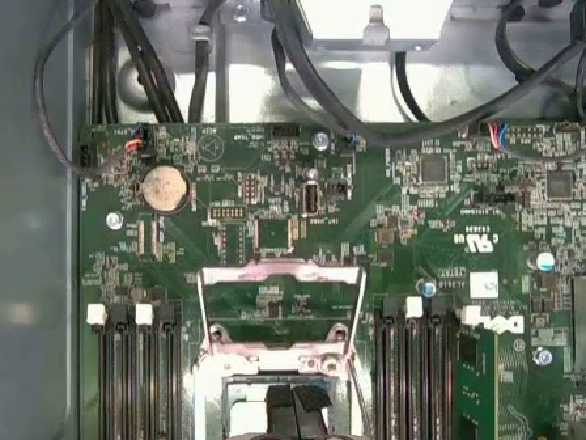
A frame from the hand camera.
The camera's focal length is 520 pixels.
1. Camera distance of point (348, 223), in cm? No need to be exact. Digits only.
24
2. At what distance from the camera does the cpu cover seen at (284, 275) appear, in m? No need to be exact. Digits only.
0.23
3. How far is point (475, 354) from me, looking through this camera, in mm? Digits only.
218
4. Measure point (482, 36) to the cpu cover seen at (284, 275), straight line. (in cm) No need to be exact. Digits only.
15
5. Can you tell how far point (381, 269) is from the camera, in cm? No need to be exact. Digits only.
24
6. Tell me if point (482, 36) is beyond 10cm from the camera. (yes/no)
Yes
